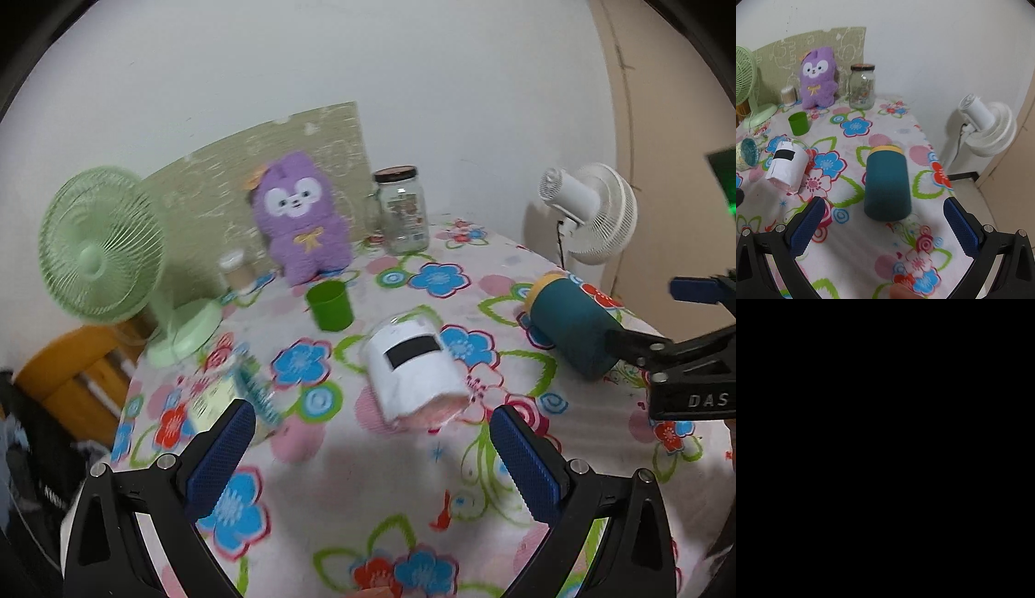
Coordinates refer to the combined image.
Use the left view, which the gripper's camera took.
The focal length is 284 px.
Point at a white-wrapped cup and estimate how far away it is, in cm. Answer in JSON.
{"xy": [414, 368], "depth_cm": 19.3}
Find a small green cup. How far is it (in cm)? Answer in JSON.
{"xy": [330, 304], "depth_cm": 32.2}
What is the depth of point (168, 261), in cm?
44.0
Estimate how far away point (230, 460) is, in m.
0.084
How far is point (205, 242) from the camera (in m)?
0.456
